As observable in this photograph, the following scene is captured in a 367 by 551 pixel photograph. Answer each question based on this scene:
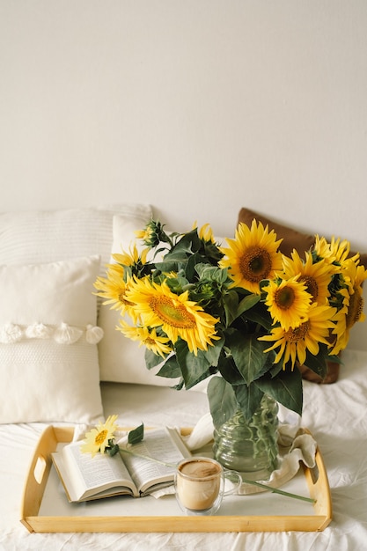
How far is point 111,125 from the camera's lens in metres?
2.04

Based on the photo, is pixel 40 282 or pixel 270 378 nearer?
pixel 270 378

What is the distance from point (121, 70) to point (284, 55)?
20.3 inches

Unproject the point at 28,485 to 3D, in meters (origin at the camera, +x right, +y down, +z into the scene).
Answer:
(-0.28, 0.39, 1.15)

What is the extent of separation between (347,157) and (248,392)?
1113 mm

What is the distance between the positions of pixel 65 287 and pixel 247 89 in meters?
0.85

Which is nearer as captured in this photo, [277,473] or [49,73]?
[277,473]

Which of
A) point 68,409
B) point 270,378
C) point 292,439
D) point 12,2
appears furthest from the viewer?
point 12,2

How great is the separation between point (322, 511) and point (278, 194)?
3.75ft

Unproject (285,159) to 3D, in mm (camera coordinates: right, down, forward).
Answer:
(326, -369, 2002)

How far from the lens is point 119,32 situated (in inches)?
77.4

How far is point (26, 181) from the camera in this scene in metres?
2.12

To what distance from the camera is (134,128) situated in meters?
2.03

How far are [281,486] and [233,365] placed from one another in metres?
0.28

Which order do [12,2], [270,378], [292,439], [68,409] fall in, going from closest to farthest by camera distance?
1. [270,378]
2. [292,439]
3. [68,409]
4. [12,2]

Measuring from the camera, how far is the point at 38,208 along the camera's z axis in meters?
2.14

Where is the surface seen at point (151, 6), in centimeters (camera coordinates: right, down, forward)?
(-10, -83, 193)

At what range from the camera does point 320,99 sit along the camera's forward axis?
1.95 meters

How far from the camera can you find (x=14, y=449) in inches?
57.8

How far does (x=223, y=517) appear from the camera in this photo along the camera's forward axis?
108 centimetres

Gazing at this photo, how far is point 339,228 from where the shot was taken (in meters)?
2.03

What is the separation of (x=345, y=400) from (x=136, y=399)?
57cm

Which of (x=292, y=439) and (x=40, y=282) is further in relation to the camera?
(x=40, y=282)
